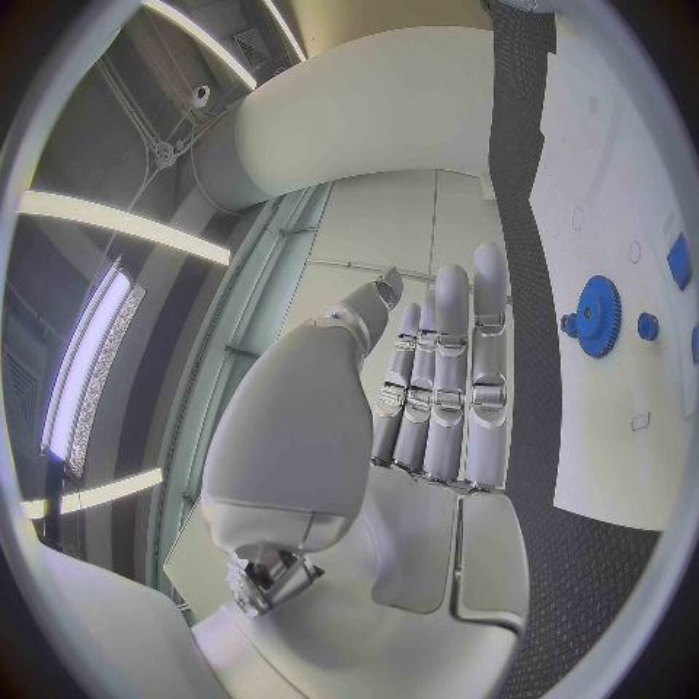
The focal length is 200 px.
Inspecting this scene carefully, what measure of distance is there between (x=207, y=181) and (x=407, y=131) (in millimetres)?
1588

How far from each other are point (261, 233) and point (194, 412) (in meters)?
1.502

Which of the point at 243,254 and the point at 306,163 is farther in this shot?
the point at 243,254

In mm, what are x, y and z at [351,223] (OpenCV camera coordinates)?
(-11, -792, 1415)

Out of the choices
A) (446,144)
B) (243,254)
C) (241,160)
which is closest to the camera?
(446,144)

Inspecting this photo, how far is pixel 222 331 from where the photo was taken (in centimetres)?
149.9

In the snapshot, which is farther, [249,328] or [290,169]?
[249,328]

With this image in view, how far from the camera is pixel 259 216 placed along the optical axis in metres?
1.650

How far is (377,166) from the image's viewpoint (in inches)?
44.89

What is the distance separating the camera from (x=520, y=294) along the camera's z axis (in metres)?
0.288

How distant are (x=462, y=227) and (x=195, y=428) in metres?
2.373

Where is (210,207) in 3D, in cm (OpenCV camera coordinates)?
(-129.1, -104.6, 134.5)

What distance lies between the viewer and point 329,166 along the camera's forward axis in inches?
47.07

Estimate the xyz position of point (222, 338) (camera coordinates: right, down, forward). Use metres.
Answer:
(-1.135, -0.092, 1.504)

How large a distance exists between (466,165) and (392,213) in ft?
1.966

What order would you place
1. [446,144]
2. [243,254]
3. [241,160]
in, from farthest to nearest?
[243,254] > [241,160] > [446,144]

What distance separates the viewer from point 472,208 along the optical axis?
1.153 metres

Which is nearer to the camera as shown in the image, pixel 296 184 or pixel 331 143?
pixel 331 143

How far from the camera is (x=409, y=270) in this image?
115.5 cm

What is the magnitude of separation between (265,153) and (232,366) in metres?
1.411

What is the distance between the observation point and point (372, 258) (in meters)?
1.260

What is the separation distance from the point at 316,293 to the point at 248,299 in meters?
0.902

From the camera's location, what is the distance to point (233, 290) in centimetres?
157.5
